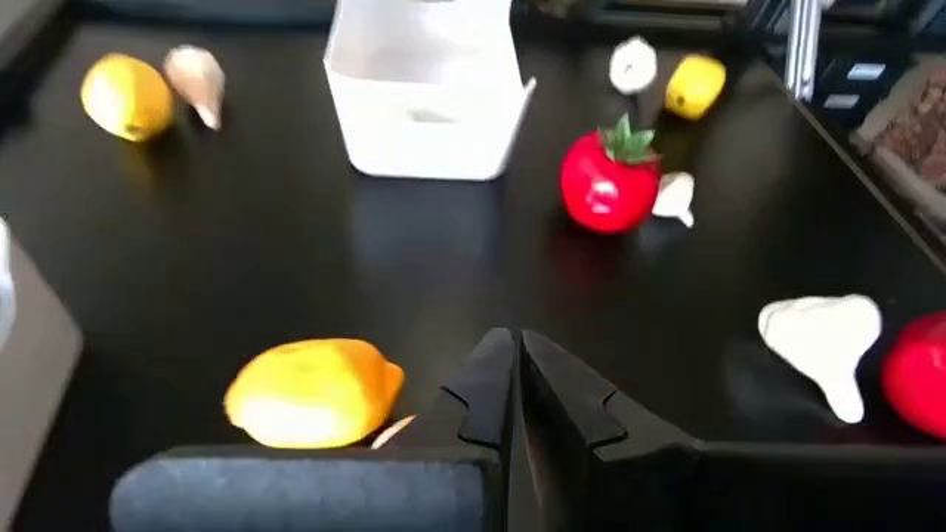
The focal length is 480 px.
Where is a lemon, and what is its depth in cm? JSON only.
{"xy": [309, 392], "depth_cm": 21.1}
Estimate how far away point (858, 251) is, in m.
0.368
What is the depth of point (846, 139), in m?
0.459
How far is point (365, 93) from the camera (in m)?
0.301
